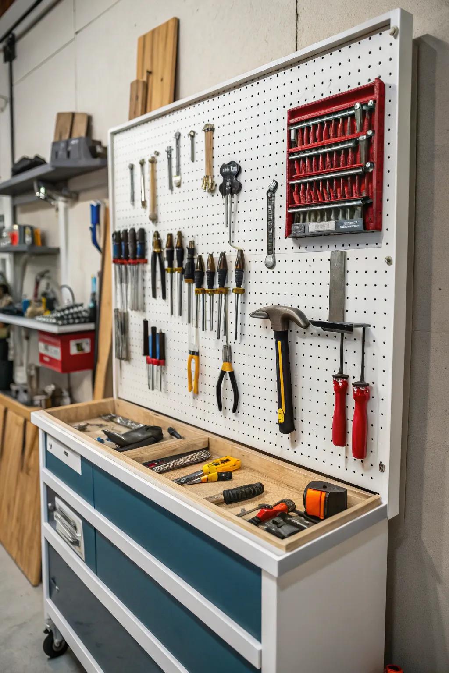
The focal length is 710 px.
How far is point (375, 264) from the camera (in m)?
1.589
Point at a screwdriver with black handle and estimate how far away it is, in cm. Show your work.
Position in the image: (238, 285)
Opposite edges: (236, 340), (240, 249)
Apparent size = √((240 − 236)² + (340 − 249)²) = 91 px
Actual size ≈ 24.2 cm
Distance = focal length × actual size ÷ apparent size = 710 × 24.2 ÷ 91 = 188.8 cm
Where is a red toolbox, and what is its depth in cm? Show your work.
Position in the image: (336, 164)
Opposite edges: (322, 234), (351, 89)
Apparent size = √((351 − 322)² + (234 − 89)²) = 148 px
Actual size ≈ 33.5 cm
Distance = focal length × actual size ÷ apparent size = 710 × 33.5 ÷ 148 = 160.7 cm
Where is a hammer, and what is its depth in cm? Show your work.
Position in the image: (282, 357)
Opposite edges: (280, 306), (286, 433)
Apparent size = √((286 − 280)² + (433 − 306)²) = 127 px
Actual size ≈ 31.5 cm
Distance = focal length × actual size ÷ apparent size = 710 × 31.5 ÷ 127 = 176.1 cm
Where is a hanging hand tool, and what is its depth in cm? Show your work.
Position in the image: (360, 409)
Opposite edges: (359, 458), (364, 325)
Apparent size = √((364 − 359)² + (458 − 325)²) = 133 px
Actual size ≈ 30.0 cm
Distance = focal length × actual size ÷ apparent size = 710 × 30.0 ÷ 133 = 160.2 cm
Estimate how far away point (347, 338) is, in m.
1.653
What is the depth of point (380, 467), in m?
1.607
